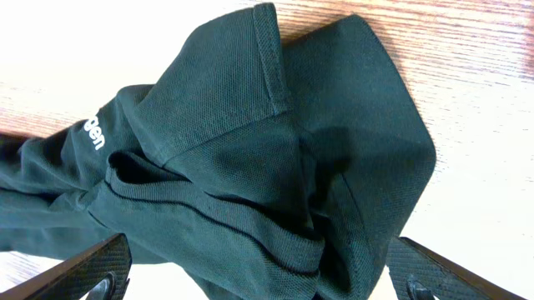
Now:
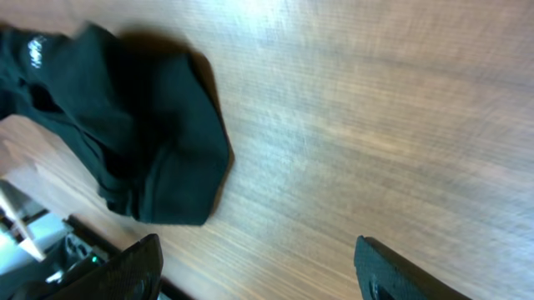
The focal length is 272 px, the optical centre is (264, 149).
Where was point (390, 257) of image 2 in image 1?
on the gripper
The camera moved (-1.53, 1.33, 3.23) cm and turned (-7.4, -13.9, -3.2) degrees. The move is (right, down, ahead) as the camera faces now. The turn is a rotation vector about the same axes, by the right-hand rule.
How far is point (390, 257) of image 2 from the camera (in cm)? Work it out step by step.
Same point in image 1: it moves with the camera, so can't triangulate
Depth ~ 7.5 cm
